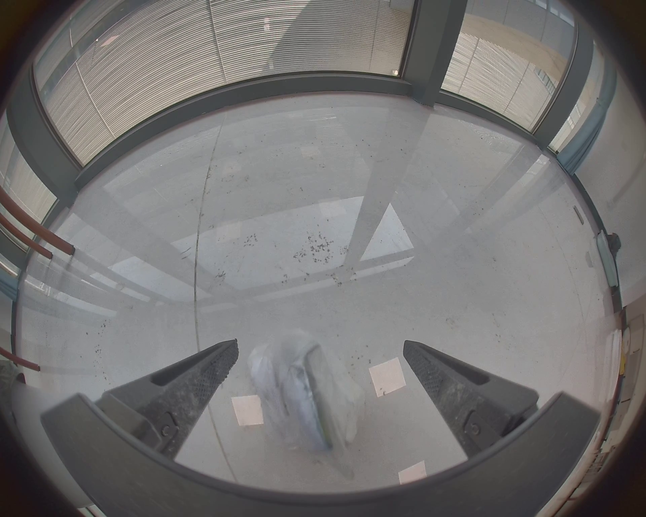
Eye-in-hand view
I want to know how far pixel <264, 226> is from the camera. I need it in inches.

approx. 8.5 in

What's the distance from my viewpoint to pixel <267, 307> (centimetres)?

approx. 17.4 cm

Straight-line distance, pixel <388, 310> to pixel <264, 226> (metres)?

approx. 0.178 m

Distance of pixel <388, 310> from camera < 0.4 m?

yes

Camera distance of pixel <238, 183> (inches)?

approx. 9.9 in

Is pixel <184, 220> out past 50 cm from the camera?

no

